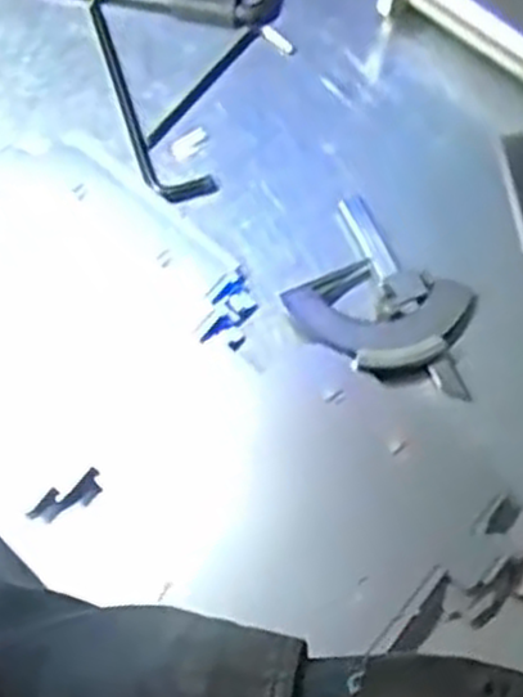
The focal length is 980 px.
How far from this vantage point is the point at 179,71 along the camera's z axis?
2.279 ft

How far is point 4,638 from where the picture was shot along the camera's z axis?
0.41 m

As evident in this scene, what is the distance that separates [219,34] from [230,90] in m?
0.04

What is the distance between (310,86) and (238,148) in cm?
7.3

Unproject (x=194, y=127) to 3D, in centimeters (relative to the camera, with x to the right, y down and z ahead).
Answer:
(-4.5, -14.5, 68.4)

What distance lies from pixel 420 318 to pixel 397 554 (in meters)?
0.15

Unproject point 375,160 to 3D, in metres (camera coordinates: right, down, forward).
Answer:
(0.077, -0.123, 0.680)

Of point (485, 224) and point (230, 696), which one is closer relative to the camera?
point (230, 696)

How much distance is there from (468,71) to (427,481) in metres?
0.30

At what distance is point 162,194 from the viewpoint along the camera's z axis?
0.67 metres

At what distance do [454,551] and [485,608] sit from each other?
0.130 feet

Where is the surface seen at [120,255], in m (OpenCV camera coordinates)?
(-0.089, -0.056, 0.628)

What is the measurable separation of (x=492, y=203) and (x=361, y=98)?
119 millimetres

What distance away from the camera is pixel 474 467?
23.14 inches

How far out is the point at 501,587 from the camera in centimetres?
57.0

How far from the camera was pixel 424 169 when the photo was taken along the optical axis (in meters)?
0.68

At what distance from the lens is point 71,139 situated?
2.211 feet

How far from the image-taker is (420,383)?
617 millimetres

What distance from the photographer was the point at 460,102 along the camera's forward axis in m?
0.69

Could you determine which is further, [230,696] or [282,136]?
[282,136]
